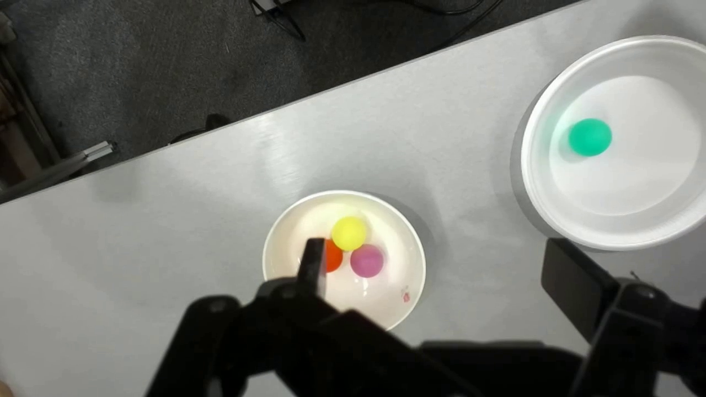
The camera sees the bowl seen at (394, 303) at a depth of 45.9 centimetres.
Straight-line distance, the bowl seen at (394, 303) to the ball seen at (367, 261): 5.7 centimetres.
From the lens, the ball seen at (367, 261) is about 45.7 centimetres away.
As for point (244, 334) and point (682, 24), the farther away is point (682, 24).
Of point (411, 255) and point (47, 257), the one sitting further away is point (47, 257).
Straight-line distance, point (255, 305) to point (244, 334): 1.0 centimetres.
